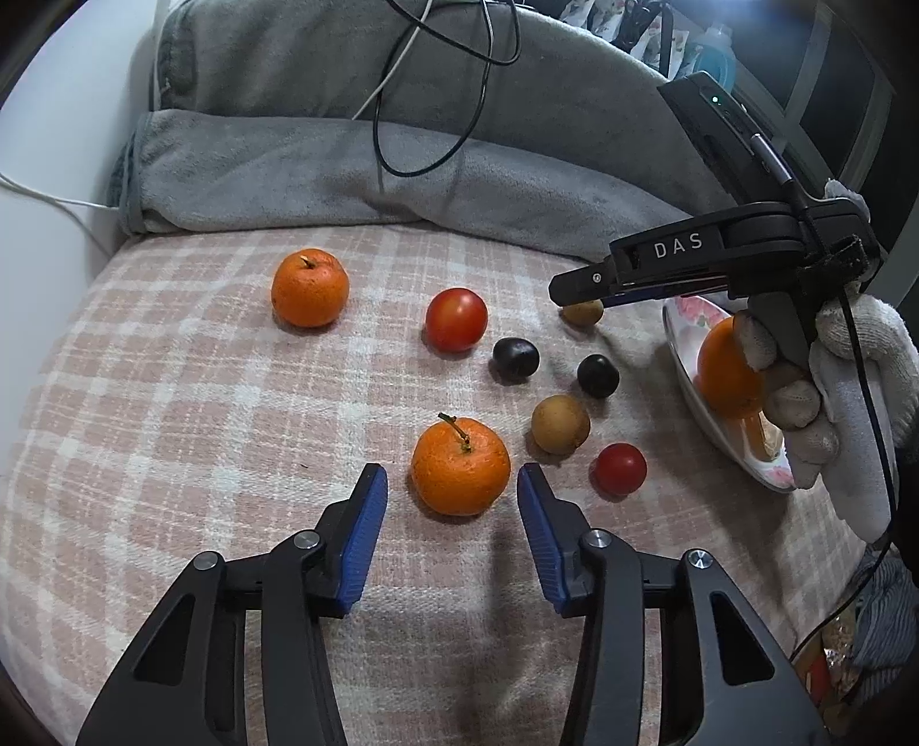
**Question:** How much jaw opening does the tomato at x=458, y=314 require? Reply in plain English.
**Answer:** Something like 3.1 centimetres.

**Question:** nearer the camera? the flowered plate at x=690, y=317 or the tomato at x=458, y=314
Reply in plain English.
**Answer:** Should be the tomato.

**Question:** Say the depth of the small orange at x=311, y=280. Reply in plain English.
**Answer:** 15.1 centimetres from the camera.

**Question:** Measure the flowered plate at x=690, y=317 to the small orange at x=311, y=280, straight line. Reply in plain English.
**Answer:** ~27.4 centimetres

